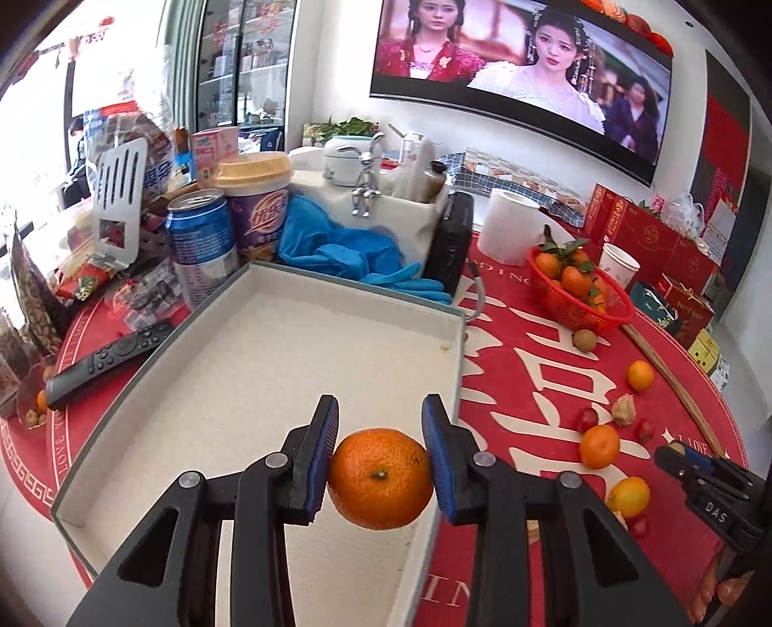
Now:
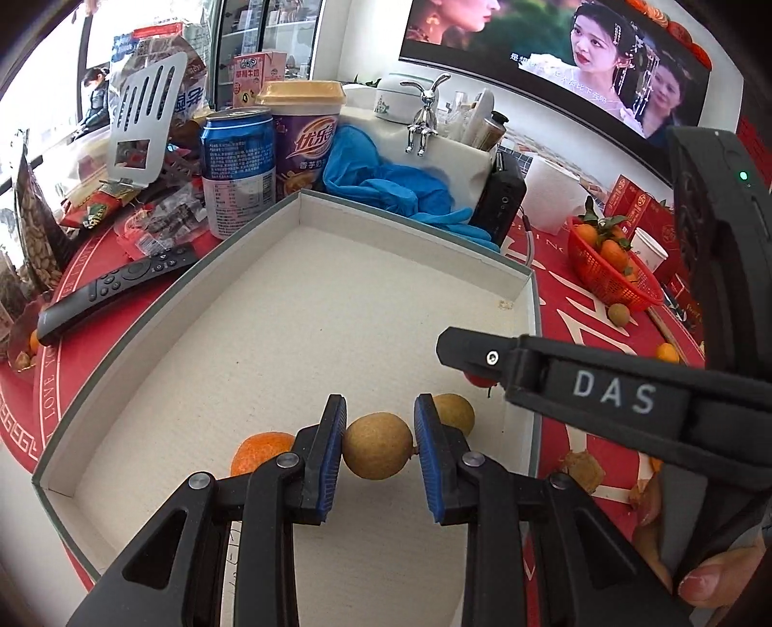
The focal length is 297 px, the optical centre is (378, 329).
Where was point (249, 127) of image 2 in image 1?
[205, 215]
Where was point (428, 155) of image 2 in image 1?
[374, 215]
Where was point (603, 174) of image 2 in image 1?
[580, 186]
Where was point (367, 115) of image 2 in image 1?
[317, 180]
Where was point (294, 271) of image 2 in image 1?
[258, 343]
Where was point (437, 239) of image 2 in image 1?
[381, 297]
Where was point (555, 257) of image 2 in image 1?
[519, 290]
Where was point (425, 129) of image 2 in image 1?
[367, 191]
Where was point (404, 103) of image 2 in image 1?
[347, 167]
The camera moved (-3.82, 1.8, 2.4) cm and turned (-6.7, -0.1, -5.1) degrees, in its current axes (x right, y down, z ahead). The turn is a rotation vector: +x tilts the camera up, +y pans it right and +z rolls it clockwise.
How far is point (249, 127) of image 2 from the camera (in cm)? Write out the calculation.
Same point in image 1: (205, 215)
Lens distortion: too large to triangulate
Depth by eye ≈ 16.3 cm
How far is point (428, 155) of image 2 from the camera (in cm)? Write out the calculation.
Same point in image 1: (374, 215)
Lens distortion: too large to triangulate
Depth by eye ≈ 23.7 cm
